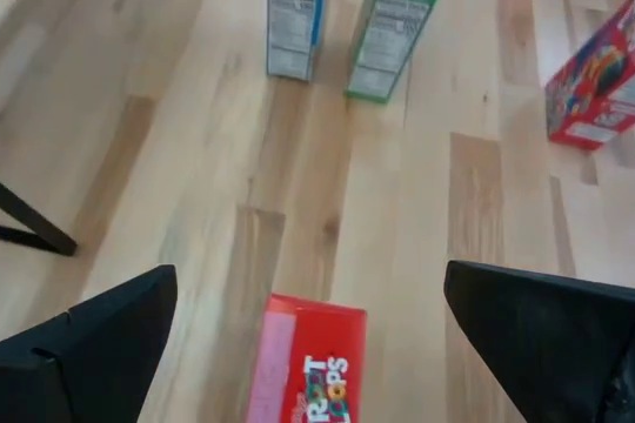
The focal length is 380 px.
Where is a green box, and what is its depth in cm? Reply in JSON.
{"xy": [393, 19], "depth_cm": 28.4}
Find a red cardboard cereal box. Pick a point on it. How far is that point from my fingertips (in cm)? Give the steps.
Where the fingertips would meet: at (310, 282), depth: about 11.0 cm
Red cardboard cereal box: at (309, 362), depth: about 16.7 cm
Ahead = object depth - fingertip depth = 16.7 - 11.0 = 5.7 cm
Right of the fingertips: about 0.5 cm
Down from the fingertips: about 4.5 cm
Distance = sqrt(ahead^2 + right^2 + down^2) = sqrt(5.7^2 + 0.5^2 + 4.5^2) = 7.3 cm
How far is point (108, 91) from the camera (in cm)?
36.8
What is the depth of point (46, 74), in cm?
36.8
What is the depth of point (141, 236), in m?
0.309
